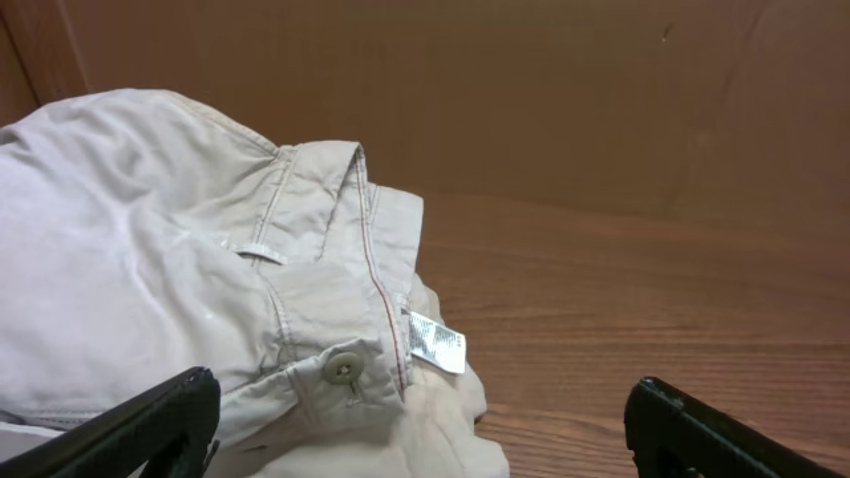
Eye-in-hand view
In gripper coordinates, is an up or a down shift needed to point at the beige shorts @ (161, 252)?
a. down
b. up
a.
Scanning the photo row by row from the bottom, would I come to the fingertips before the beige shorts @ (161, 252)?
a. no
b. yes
b.
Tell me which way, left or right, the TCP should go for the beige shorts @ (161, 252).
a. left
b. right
a.
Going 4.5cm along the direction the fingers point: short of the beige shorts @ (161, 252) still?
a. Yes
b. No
a.
